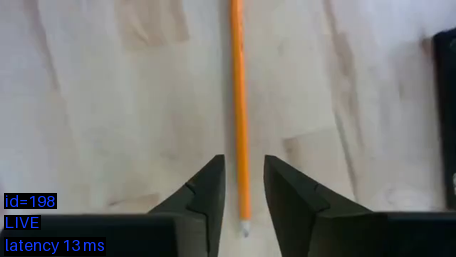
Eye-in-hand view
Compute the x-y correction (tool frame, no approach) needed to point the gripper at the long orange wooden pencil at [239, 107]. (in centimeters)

Left 0.3 cm, up 1.5 cm

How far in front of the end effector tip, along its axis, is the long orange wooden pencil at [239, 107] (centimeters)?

~4.9 cm

